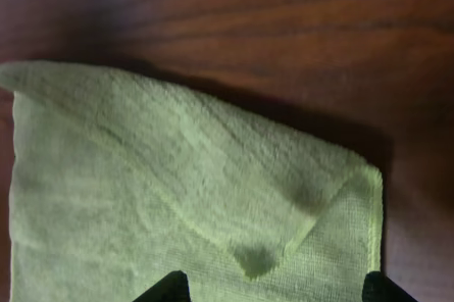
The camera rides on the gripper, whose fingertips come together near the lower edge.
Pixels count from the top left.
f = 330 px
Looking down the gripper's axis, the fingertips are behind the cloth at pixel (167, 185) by 9 cm.
